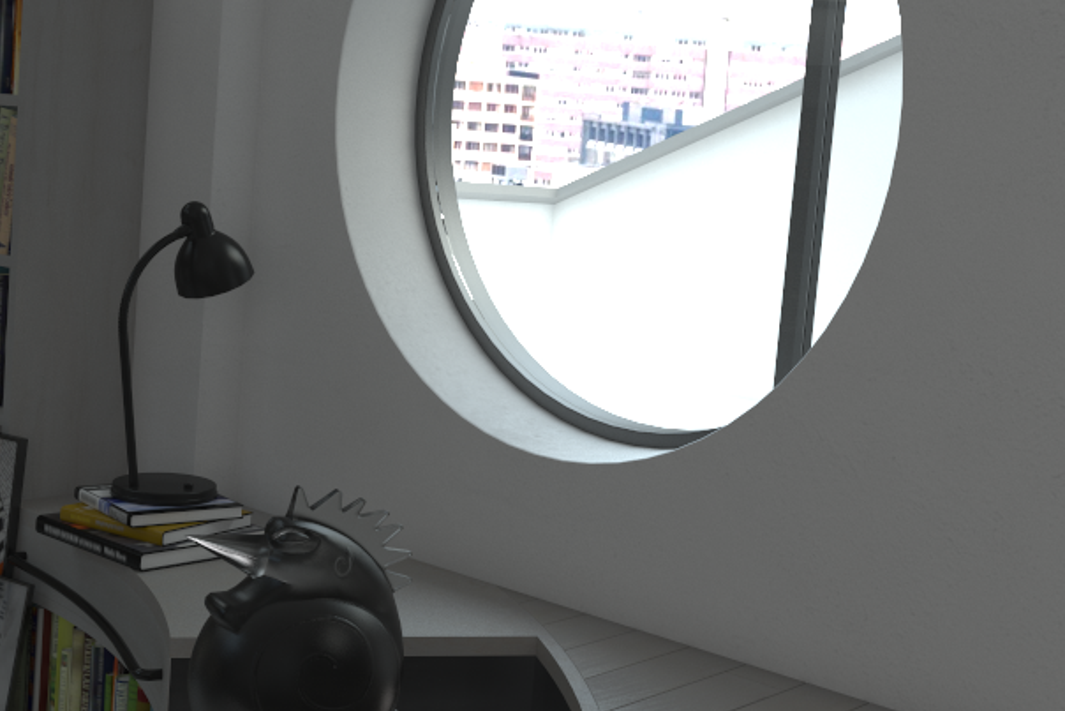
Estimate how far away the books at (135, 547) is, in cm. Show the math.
Edges: (40, 533), (215, 555)
True size ~ 39.4 cm
Apparent size = sqrt((215 - 40)**2 + (555 - 533)**2) = 176 px
Focal length ~ 1560 px
Distance from the camera = focal length * true size / apparent size = 1560 * 39.4 / 176 = 349.2 cm
